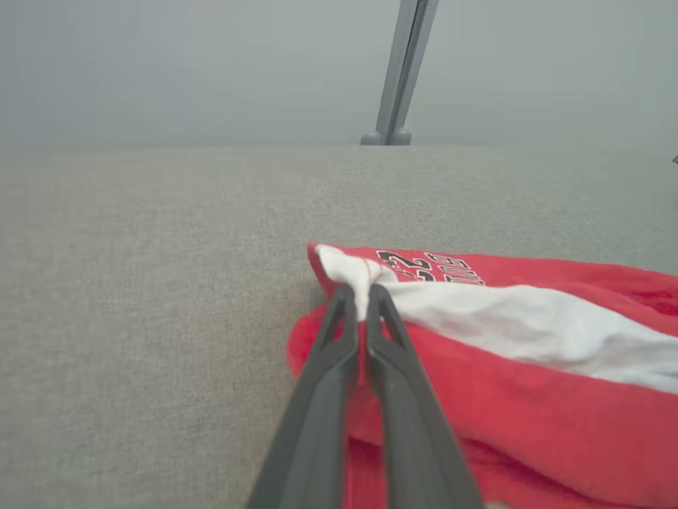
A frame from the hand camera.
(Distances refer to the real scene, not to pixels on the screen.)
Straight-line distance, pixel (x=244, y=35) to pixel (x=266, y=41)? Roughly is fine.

32 mm.

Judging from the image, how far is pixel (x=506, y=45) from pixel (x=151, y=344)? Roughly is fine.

745 mm.

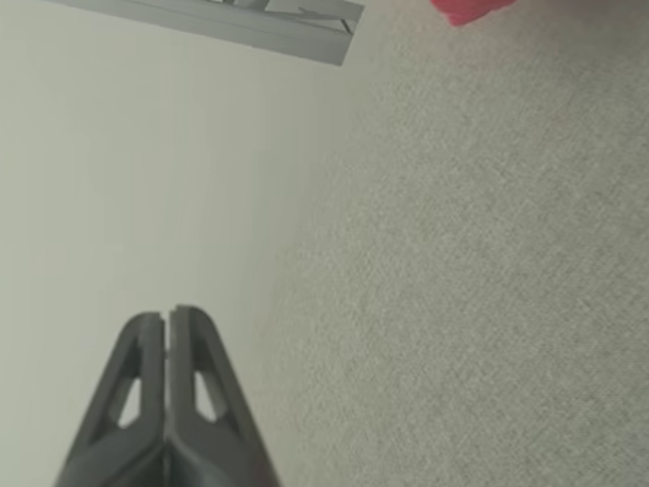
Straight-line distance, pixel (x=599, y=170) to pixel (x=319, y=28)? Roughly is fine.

591 mm.

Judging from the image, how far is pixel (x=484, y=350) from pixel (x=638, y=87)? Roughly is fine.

101 mm.

